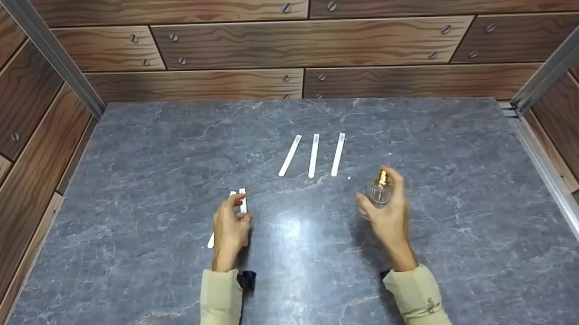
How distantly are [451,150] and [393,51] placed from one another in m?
0.279

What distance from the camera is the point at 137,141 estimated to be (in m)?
0.718

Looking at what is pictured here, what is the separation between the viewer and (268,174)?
0.670 metres

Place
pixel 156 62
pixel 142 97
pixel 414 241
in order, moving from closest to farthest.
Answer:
pixel 414 241
pixel 156 62
pixel 142 97

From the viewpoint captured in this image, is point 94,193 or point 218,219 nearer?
point 218,219

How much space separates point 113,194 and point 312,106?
1.810 ft

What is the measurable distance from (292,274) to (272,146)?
308 mm

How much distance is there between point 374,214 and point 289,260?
0.638 ft

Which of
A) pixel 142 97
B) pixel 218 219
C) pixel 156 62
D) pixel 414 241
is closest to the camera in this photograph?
pixel 218 219

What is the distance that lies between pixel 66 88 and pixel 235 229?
60.1 centimetres

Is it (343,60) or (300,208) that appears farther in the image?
(343,60)

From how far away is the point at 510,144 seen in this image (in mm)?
737

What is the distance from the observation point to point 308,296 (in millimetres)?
533

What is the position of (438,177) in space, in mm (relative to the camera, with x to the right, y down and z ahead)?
(340, 34, 679)

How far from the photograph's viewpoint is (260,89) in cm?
77.5

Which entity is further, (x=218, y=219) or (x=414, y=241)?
(x=414, y=241)

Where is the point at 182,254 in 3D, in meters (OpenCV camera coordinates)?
(-0.219, 0.189, 0.568)

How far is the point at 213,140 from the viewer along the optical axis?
722mm

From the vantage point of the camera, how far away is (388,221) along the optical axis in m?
0.481

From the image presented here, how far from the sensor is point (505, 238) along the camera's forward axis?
0.609 meters

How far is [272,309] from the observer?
0.521m

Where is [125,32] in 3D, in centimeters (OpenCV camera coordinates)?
(-37.5, -29.7, 62.0)

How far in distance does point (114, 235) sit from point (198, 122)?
34.1cm
